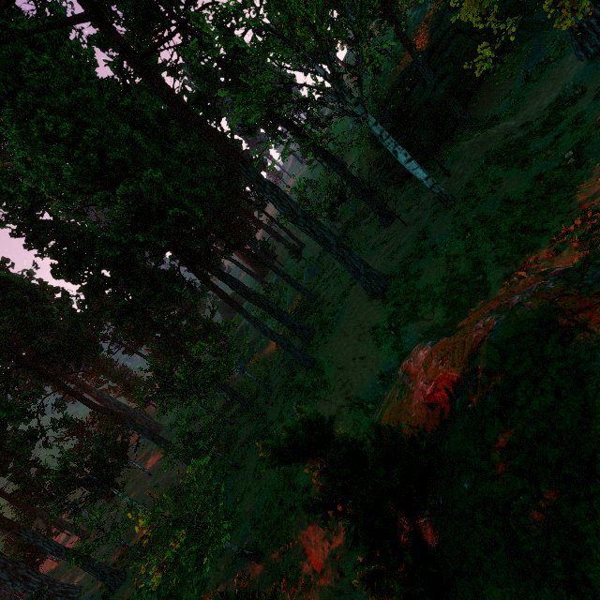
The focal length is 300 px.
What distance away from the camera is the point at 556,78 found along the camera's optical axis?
18.8 meters

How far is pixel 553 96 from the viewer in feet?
58.4

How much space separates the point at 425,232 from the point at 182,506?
2661 centimetres

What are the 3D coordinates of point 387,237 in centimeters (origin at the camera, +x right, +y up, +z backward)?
(685, 487, -2344)

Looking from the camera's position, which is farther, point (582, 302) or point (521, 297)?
point (521, 297)

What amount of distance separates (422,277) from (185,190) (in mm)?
14086

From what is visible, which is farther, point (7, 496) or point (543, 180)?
point (7, 496)

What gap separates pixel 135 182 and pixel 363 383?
15.8 metres

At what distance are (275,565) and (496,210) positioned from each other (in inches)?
726

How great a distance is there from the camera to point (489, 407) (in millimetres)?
5043

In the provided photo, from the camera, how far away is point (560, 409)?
390 centimetres

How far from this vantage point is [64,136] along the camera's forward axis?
45.4 feet

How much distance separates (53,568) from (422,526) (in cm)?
4759

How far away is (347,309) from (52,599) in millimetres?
33181

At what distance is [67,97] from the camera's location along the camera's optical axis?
15953 mm

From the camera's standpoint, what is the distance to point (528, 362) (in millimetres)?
4668

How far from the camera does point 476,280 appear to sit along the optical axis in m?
12.5

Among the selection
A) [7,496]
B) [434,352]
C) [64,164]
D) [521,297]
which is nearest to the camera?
[521,297]

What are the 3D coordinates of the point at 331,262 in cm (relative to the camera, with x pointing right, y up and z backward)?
(321, 388, -3062)

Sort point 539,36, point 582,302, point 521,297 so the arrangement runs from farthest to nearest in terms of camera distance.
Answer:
point 539,36 → point 521,297 → point 582,302

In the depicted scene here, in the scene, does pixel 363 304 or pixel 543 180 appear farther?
pixel 363 304

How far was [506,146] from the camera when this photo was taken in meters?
17.3

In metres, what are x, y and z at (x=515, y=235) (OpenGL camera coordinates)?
(8.89, 2.65, -12.39)
